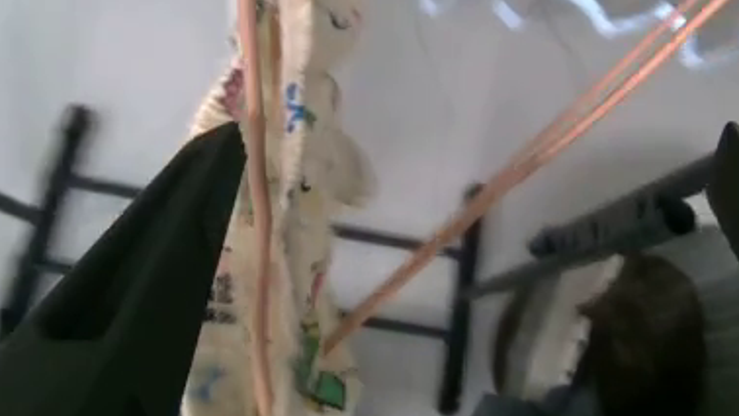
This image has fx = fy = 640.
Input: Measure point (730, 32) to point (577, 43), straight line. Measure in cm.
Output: 31.2 cm.
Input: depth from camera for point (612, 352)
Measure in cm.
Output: 109.8 cm.
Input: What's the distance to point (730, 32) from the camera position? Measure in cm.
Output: 118.6 cm.
